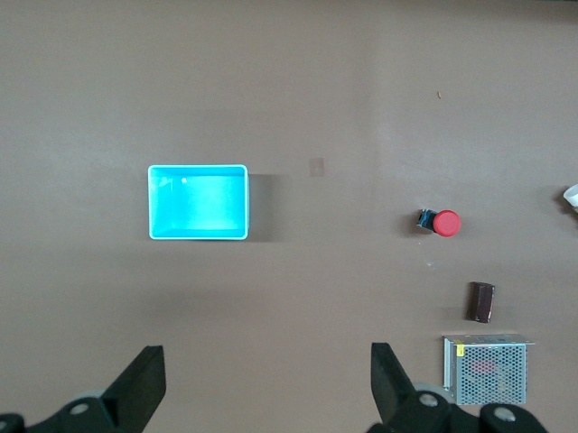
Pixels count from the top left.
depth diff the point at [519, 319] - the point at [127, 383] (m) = 0.46
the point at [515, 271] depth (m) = 0.57
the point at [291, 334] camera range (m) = 0.58
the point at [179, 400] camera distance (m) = 0.59
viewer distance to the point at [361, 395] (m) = 0.59
